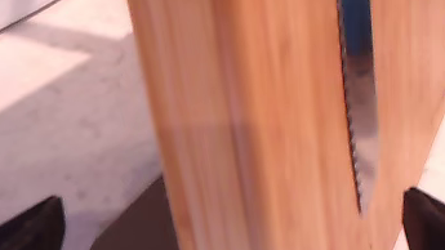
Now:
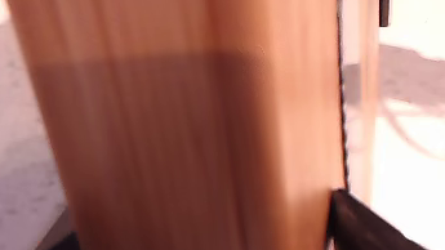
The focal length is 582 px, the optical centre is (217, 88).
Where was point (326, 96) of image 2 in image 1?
[330, 94]
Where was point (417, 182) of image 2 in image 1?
out of view
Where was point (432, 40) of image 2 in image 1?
out of view
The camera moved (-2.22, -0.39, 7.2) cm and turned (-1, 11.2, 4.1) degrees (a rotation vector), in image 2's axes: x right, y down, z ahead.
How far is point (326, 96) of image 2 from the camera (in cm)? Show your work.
Match in image 1: (330, 94)
Lens distortion: small
With the camera's turn undone = (330, 94) rotated by (1, -11.2, -4.1) degrees = (215, 80)
Disparity in x = 215 − 326 = -111 px
Pixels from centre = 215 − 217 = -2 px
Depth = (focal length × move right − pixels from centre × move ahead) ÷ disparity = (582 × (-2.22) − (-2) × 7.2) ÷ (-111) = (-1292.04 − (-14.4)) ÷ (-111) = -1277.64 ÷ (-111) = 11.5 cm
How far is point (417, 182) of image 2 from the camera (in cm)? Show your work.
Match in image 1: out of view, so can't triangulate
Estimated depth ≈ 30.0 cm
